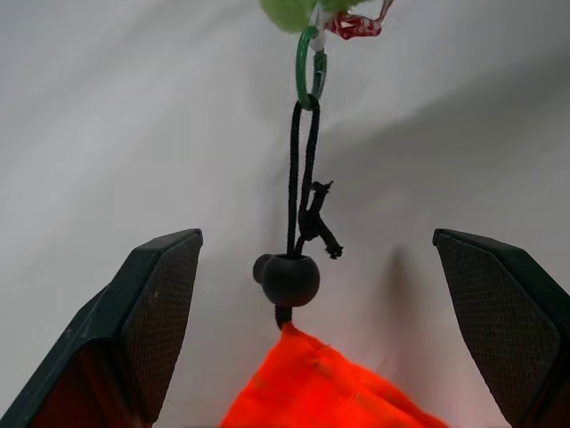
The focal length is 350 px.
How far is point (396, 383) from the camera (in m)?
0.109
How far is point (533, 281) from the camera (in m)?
0.067
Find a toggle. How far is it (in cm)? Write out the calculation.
Location: (289, 279)
Endpoints: (286, 255), (286, 307)
Span in pixels = 307 - 255 = 52 px
Real span ≈ 1.5 cm
Depth = focal length · real span / span in pixels = 350 · 1.5 / 52 = 10.1 cm
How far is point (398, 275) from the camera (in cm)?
12.3
